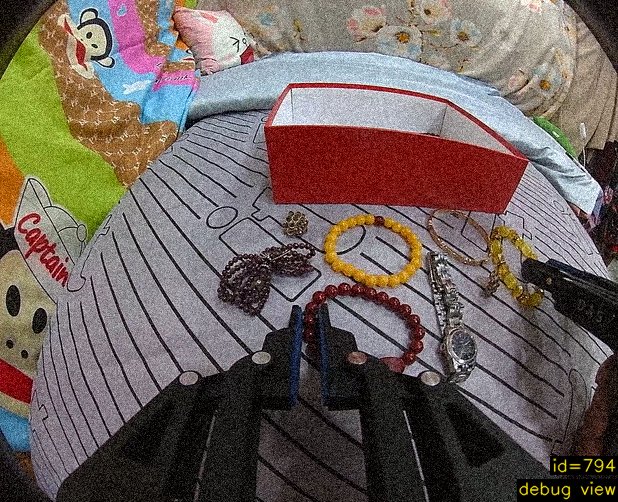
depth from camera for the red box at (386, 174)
161 millimetres

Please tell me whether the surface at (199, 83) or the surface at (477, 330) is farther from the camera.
The surface at (199, 83)

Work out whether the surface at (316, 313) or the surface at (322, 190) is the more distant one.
The surface at (322, 190)

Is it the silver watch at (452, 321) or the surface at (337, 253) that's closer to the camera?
The silver watch at (452, 321)

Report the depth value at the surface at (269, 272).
139 millimetres

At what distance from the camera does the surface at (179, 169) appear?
234 millimetres

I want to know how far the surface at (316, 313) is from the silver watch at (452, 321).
81 millimetres

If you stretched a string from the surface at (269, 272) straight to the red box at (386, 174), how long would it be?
108 millimetres

